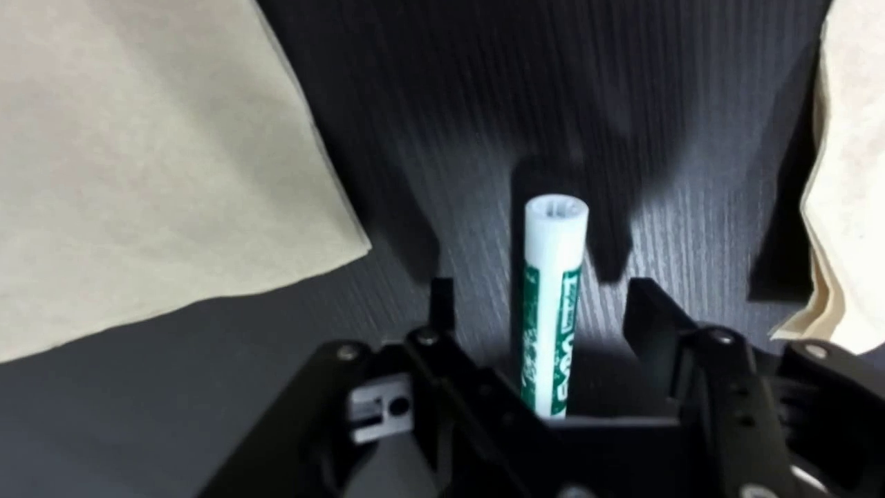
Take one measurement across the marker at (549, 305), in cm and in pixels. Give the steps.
Real span ≈ 1.7 cm
Endpoints: (521, 304), (577, 307)
Span in pixels = √((577 - 521)² + (307 - 304)²) = 56 px
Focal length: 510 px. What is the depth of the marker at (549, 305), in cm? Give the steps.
Distance = focal length · real span / span in pixels = 510 · 1.7 / 56 = 15.5 cm
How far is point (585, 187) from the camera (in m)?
0.155
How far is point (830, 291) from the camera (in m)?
0.166
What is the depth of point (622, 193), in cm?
15.6
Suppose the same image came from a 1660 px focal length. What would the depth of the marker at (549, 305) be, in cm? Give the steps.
Distance = focal length · real span / span in pixels = 1660 · 1.7 / 56 = 50.4 cm
